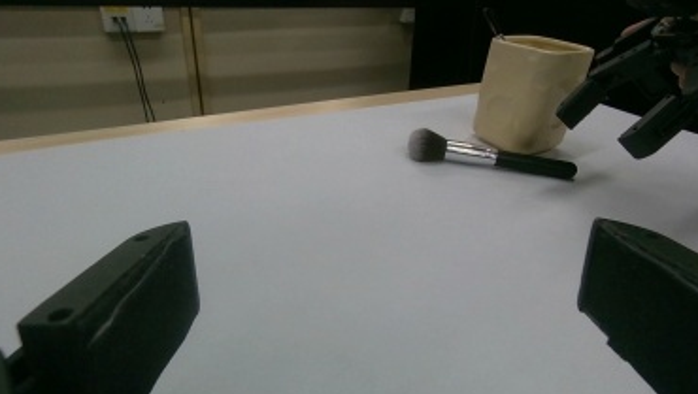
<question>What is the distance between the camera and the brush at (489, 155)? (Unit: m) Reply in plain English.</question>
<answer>Looking through the camera, the brush at (489, 155) is about 0.406 m away.</answer>
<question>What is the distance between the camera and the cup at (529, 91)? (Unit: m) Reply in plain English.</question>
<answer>Looking through the camera, the cup at (529, 91) is about 0.404 m away.</answer>
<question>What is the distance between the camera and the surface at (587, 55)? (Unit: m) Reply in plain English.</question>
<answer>Looking through the camera, the surface at (587, 55) is about 0.403 m away.</answer>
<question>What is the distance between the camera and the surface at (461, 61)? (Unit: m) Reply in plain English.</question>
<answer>Looking through the camera, the surface at (461, 61) is about 1.441 m away.</answer>
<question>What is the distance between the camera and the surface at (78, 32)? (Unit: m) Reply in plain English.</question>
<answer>Looking through the camera, the surface at (78, 32) is about 1.217 m away.</answer>
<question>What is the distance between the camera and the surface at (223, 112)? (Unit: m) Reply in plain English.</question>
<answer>Looking through the camera, the surface at (223, 112) is about 1.594 m away.</answer>
